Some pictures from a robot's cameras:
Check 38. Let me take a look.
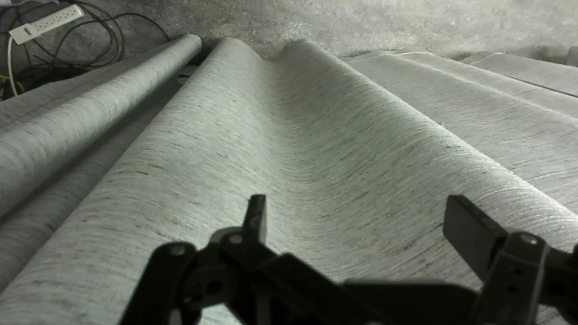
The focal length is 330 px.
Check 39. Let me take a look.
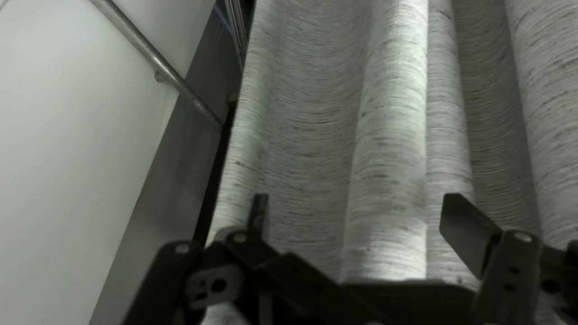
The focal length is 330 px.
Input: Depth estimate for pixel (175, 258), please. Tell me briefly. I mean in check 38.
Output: 10.3 centimetres.
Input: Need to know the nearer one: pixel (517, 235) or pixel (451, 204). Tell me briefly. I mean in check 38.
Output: Pixel (517, 235), by the look of it.
